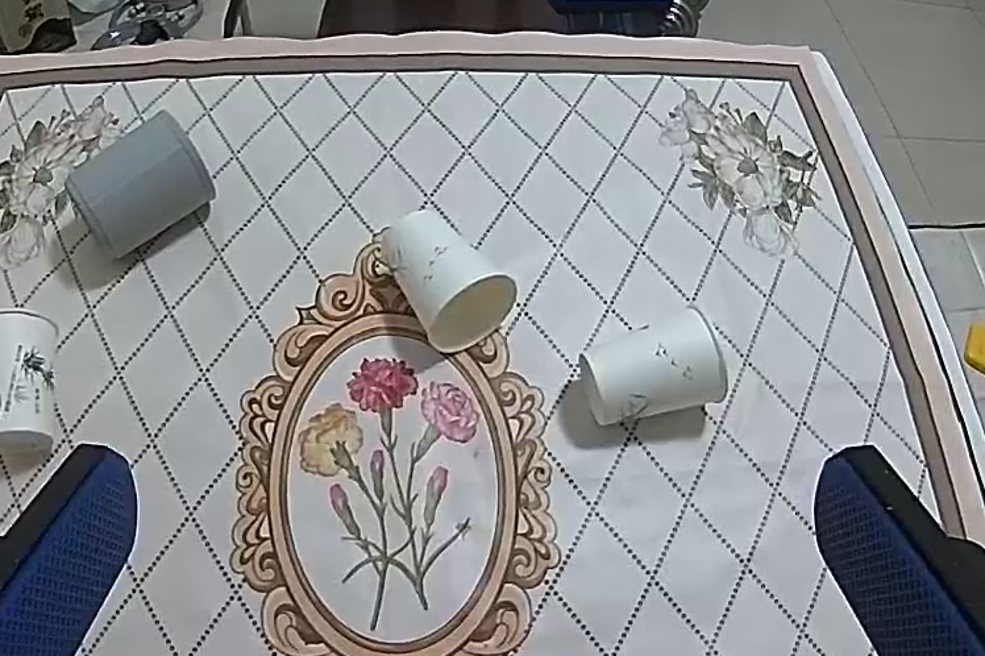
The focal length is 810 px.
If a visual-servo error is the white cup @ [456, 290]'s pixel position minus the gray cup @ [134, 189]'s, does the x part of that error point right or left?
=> Right
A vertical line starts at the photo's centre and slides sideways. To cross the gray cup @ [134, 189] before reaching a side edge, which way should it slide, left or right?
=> Left
